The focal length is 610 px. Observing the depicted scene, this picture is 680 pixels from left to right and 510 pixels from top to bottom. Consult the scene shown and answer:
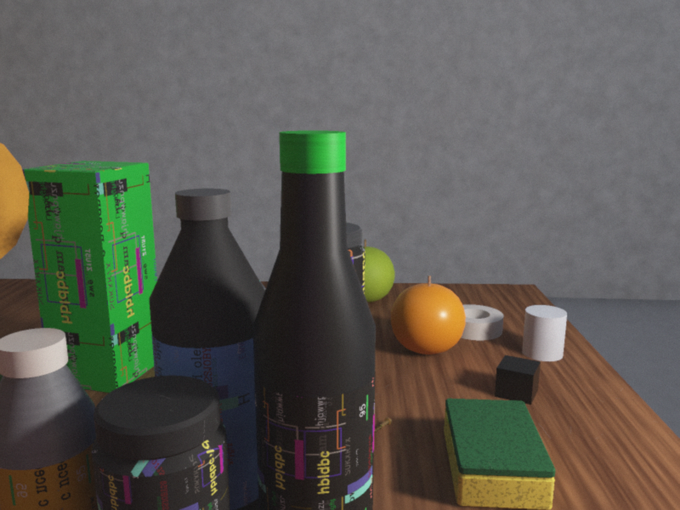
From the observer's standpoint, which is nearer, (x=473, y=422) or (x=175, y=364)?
(x=175, y=364)

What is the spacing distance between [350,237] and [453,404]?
15.8 centimetres

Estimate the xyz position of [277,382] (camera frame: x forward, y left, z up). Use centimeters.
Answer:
(27.9, 2.9, -5.8)

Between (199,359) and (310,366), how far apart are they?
0.08m

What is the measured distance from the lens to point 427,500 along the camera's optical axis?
1.269 ft

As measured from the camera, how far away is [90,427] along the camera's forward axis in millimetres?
302

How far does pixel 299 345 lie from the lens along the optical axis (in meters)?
0.27

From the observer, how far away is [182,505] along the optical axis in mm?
266

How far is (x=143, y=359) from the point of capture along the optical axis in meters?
0.56

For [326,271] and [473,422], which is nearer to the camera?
[326,271]

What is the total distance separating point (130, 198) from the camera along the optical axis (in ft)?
1.72

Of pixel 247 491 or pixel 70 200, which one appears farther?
pixel 70 200

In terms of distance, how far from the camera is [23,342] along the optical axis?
289 mm

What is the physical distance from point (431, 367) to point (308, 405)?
32.1 cm

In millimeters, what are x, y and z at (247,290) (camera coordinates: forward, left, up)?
(337, 51, -19)

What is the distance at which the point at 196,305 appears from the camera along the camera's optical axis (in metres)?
0.32

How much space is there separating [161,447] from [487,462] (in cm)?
20.8
